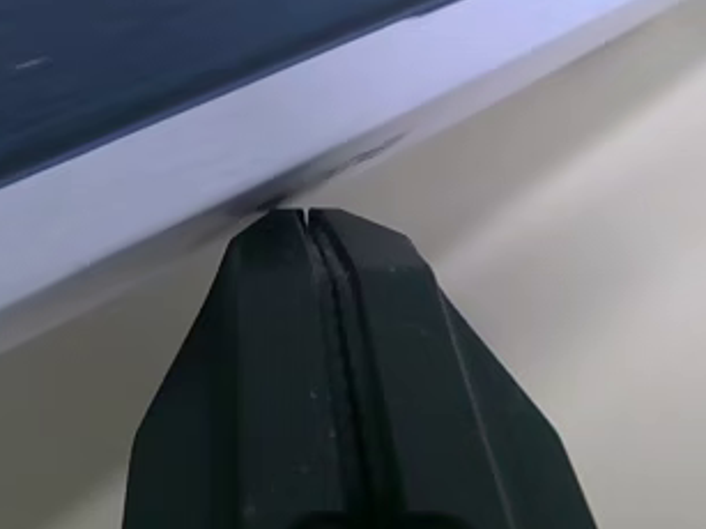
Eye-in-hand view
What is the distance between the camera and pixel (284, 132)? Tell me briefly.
About 86 millimeters from the camera.
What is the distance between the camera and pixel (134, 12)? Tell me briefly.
About 82 millimeters from the camera.
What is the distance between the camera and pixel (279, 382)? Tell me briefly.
About 68 millimeters from the camera.
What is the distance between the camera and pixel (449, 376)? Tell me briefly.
About 70 millimeters from the camera.
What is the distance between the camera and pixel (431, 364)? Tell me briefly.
About 71 millimeters from the camera.
